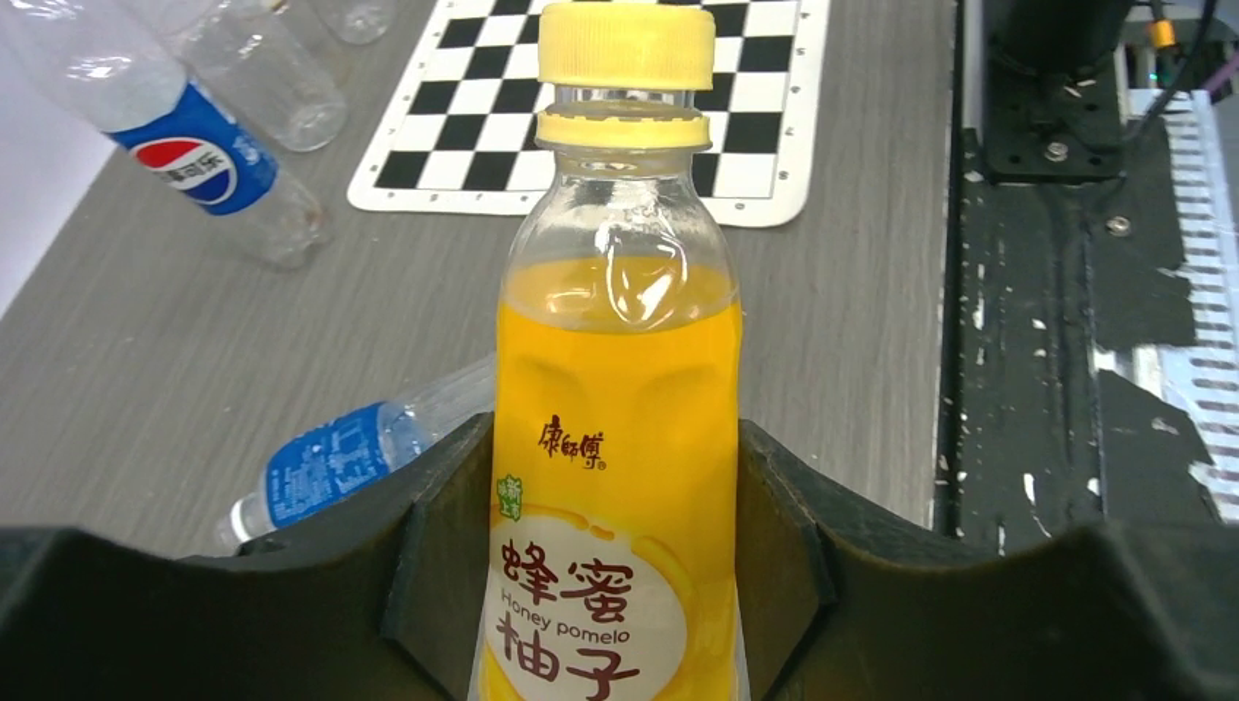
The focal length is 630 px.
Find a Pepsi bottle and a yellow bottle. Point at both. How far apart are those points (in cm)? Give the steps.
Pepsi bottle: pixel (101, 66), depth ≈ 31.7 cm
Yellow bottle: pixel (608, 624), depth ≈ 12.2 cm
Difference in the image plane ≈ 32.7 cm
Depth difference = 31.7 - 12.2 = 19.5 cm
Straight-line distance = sqrt(difference in the image plane^2 + depth difference^2) = sqrt(32.7^2 + 19.5^2) = 38.1 cm
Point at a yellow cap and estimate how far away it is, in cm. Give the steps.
Position in the image: (612, 44)
Edge pixels: (540, 41), (714, 50)
Apparent size = sqrt((714 - 540)^2 + (50 - 41)^2) = 174 px
True size ≈ 2.8 cm
Distance from the camera = focal length * true size / apparent size = 630 * 2.8 / 174 = 10.1 cm
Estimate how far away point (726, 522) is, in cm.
12.5
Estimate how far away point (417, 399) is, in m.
0.380
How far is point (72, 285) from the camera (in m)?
0.512
